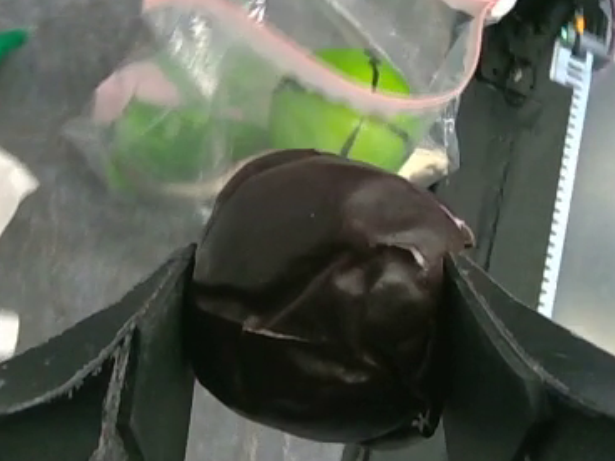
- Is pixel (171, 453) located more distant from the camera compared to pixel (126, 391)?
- Yep.
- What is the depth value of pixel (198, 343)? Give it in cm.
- 12.8cm or so.
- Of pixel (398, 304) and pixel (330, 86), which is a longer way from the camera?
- Pixel (330, 86) is the farther one.
